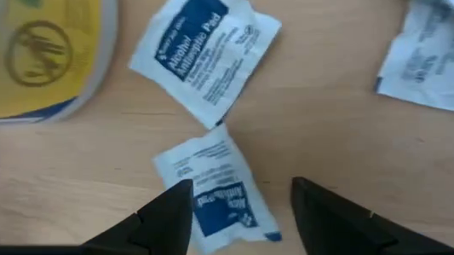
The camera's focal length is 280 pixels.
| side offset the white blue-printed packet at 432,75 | 5.9 centimetres to the right |
